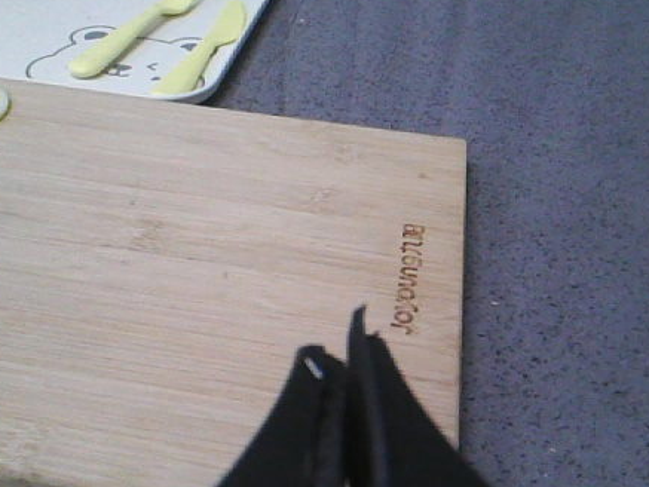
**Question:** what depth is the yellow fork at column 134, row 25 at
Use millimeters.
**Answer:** ~510 millimeters

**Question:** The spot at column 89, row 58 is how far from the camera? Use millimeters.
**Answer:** ~469 millimeters

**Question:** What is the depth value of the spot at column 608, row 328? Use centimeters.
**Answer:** ~32.7 centimeters

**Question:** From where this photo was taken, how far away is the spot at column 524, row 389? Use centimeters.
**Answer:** ~29.8 centimeters

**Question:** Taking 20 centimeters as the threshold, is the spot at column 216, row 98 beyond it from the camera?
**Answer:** Yes

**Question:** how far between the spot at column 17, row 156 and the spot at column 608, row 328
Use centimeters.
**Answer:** ~29.7 centimeters

